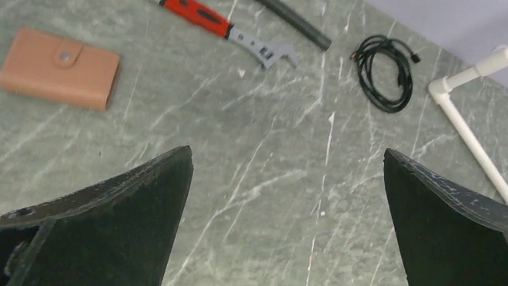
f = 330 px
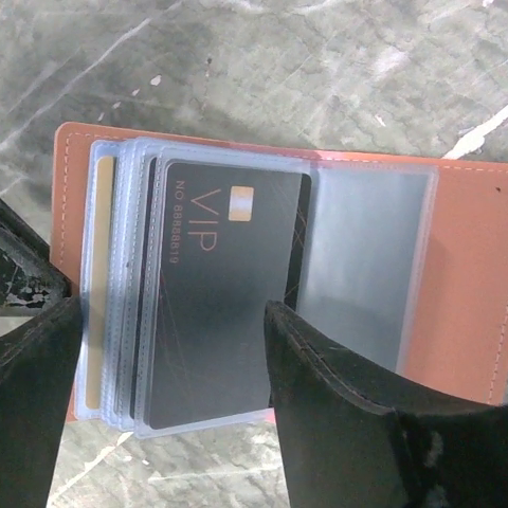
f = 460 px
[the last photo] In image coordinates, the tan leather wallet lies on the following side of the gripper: right.
